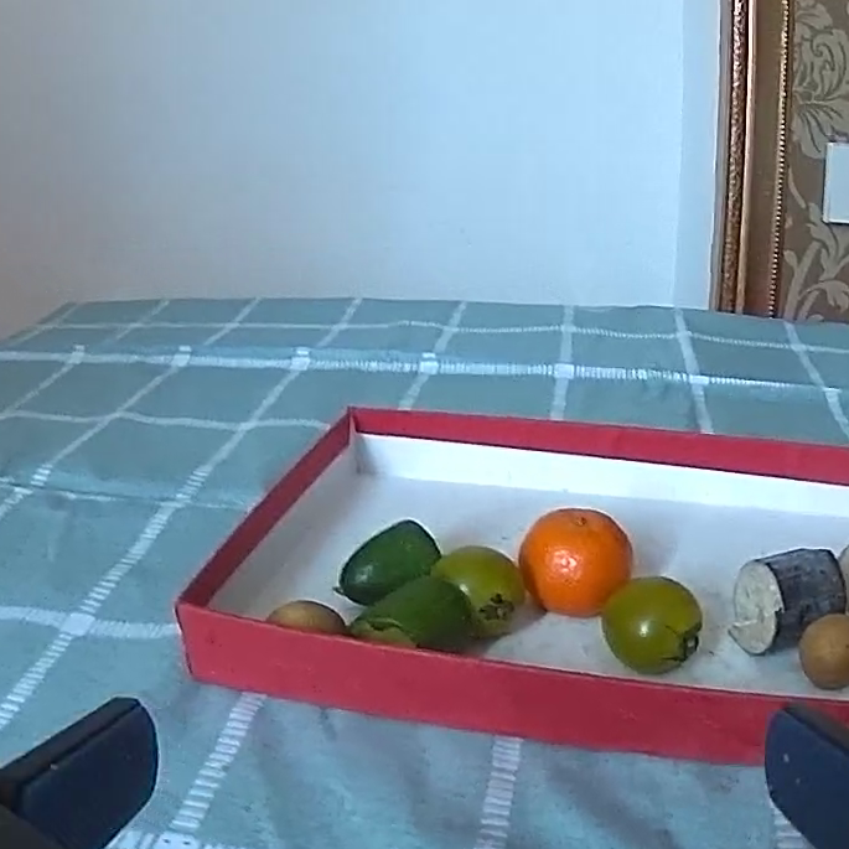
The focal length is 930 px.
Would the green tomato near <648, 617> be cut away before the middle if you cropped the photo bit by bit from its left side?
no
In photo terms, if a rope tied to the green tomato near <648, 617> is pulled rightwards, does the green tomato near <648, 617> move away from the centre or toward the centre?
away from the centre
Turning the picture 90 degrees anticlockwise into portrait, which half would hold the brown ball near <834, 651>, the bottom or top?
top
